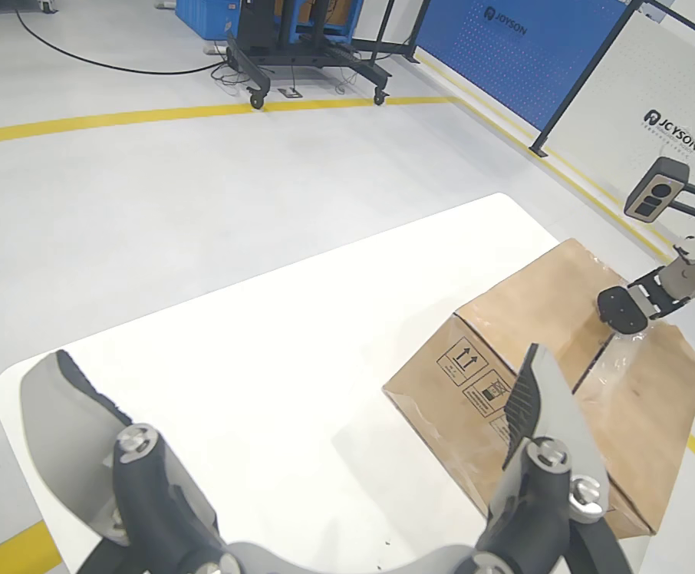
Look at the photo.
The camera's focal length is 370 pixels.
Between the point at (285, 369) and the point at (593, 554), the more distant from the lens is the point at (285, 369).
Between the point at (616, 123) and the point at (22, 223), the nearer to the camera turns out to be the point at (22, 223).
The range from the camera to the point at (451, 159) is 2.45m.
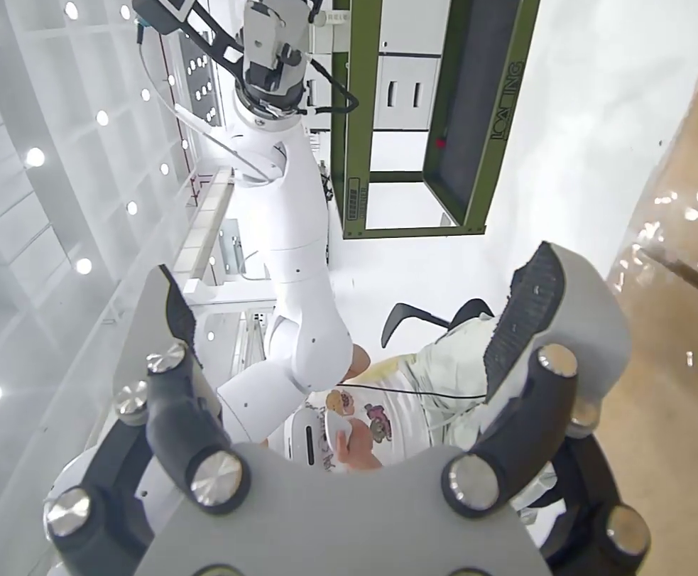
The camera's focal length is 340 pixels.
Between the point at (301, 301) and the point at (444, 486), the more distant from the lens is the point at (301, 301).
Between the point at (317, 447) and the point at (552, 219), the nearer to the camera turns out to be the point at (552, 219).
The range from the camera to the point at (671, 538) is 0.12m.
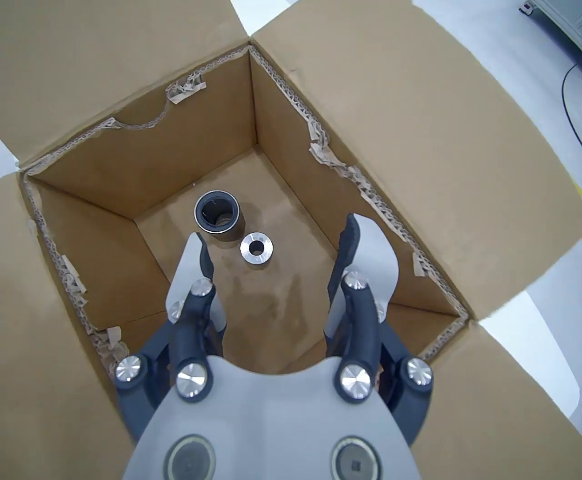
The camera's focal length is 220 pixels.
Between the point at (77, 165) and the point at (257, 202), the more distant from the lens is the point at (257, 202).
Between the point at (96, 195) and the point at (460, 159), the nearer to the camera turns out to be the point at (460, 159).
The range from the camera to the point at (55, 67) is 0.15m.
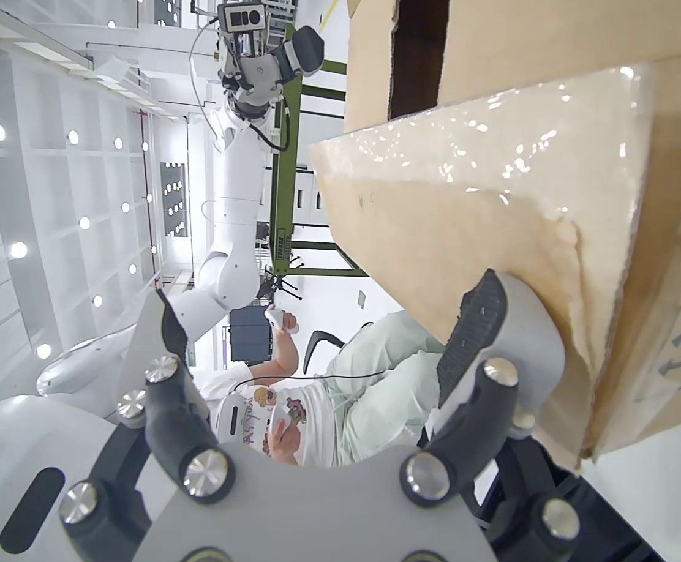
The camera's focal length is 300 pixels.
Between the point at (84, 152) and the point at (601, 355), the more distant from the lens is the point at (84, 152).
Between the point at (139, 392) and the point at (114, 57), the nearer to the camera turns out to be the point at (139, 392).
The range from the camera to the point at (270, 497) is 0.05m.
